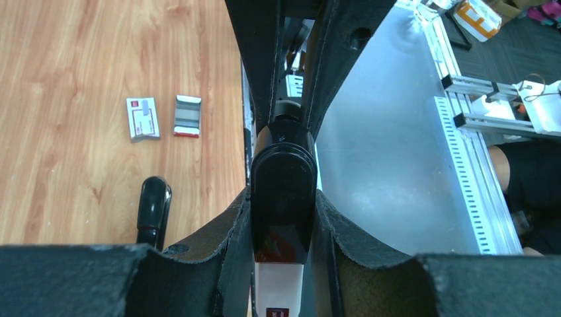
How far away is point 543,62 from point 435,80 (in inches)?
113.04

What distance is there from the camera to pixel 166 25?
50.8 centimetres

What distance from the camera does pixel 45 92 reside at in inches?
15.79

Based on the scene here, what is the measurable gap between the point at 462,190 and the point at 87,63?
2.432ft

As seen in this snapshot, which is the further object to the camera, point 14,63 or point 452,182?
point 452,182

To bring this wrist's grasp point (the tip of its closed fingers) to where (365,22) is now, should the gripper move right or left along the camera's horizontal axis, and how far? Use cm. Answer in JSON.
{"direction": "right", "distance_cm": 2.9}

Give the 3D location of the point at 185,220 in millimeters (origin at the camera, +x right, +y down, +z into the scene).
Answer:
(-143, 85, 406)

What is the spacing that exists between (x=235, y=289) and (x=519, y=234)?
3.470 ft

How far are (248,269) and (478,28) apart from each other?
120.77 inches

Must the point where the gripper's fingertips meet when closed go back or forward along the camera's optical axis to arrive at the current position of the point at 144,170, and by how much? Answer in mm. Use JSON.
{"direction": "forward", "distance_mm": 262}

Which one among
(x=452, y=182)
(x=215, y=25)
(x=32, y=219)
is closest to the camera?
(x=32, y=219)

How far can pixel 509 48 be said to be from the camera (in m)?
2.51

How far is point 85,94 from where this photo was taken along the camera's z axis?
41.9 centimetres

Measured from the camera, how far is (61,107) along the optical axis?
402mm

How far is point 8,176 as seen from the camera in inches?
13.92

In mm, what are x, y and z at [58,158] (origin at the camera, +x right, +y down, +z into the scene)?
(-304, -3, 378)

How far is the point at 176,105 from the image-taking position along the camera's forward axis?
45.9 cm

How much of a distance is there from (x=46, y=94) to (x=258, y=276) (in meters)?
0.44

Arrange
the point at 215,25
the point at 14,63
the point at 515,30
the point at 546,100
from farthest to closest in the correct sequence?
the point at 515,30 > the point at 546,100 > the point at 215,25 > the point at 14,63

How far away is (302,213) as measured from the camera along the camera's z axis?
0.12 m

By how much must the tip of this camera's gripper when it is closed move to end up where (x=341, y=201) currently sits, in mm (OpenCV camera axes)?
(98, 53, 351)

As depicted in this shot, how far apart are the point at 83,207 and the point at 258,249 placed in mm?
347

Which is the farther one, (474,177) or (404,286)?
(474,177)

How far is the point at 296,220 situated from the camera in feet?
0.40

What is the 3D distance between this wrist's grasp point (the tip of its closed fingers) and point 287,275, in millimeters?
41

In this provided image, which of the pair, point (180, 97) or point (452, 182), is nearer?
point (180, 97)

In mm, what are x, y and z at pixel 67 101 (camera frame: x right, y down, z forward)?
(-314, -86, 407)
